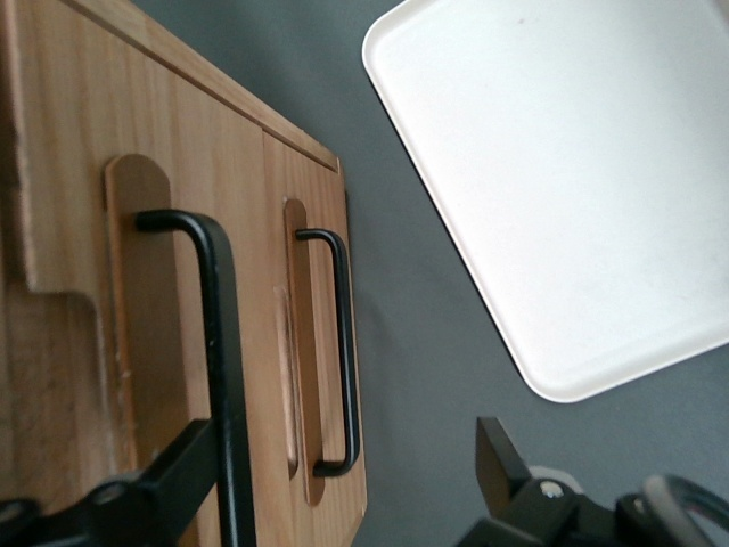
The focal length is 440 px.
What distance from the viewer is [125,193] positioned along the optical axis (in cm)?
15.1

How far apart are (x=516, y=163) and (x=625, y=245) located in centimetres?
11.4

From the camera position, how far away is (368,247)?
0.422 metres

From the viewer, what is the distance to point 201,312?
0.185 m

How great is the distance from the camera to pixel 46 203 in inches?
4.89

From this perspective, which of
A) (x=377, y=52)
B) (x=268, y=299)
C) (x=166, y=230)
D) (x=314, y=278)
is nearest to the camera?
(x=166, y=230)

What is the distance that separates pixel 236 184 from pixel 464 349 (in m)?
0.261

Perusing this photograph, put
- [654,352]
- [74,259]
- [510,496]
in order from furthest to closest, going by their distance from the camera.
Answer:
[654,352], [74,259], [510,496]

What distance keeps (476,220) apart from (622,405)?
200 mm

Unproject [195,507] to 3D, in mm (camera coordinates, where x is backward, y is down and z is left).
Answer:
(-122, 65, 49)

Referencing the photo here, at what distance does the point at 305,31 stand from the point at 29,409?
42.1 cm

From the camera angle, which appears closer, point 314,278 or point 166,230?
point 166,230

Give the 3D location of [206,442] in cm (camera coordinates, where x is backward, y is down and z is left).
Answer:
(-13.1, 5.1, 4.9)

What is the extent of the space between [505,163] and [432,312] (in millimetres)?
149

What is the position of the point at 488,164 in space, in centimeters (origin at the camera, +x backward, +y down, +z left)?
(-39.1, -9.8, -10.5)

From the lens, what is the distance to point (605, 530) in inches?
3.54

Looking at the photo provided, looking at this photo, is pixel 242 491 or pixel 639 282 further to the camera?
pixel 639 282

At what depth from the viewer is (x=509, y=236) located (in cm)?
38.8

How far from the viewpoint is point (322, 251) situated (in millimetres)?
334

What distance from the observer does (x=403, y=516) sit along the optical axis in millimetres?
419

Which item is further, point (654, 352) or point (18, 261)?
point (654, 352)

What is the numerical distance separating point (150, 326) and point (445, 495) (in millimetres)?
348

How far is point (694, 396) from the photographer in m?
0.355
